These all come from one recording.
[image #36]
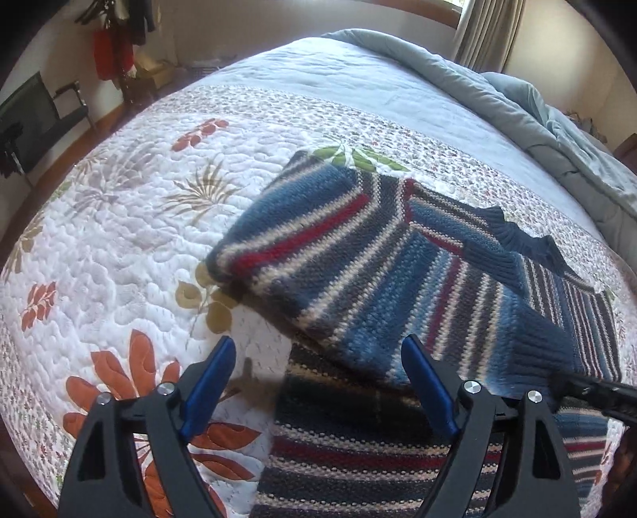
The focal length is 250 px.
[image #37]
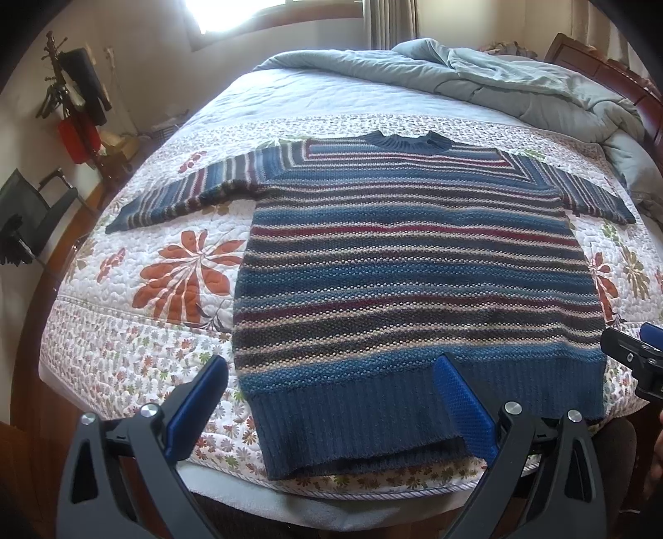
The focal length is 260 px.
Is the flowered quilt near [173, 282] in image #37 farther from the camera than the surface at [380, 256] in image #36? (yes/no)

Yes.

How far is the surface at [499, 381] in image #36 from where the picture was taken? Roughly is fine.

14cm.

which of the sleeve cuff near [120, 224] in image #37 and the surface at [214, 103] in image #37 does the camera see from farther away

The surface at [214, 103] in image #37.

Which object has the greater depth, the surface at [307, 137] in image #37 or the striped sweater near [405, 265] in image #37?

The surface at [307, 137] in image #37.

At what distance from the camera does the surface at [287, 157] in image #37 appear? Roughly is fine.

44cm.

